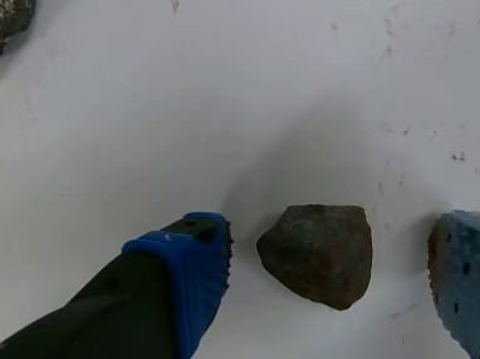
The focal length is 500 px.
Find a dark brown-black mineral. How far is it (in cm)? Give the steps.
Position in the image: (316, 250)
Edge pixels: (259, 255), (370, 258)
Size in pixels = sqrt((370 - 259)^2 + (258 - 255)^2) = 111 px
Actual size: about 2.5 cm
Distance from the camera = focal length * actual size / size in pixels = 500 * 2.5 / 111 = 11.3 cm
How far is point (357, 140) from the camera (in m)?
0.109
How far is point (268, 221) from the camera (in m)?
0.118
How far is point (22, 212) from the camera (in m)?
0.120
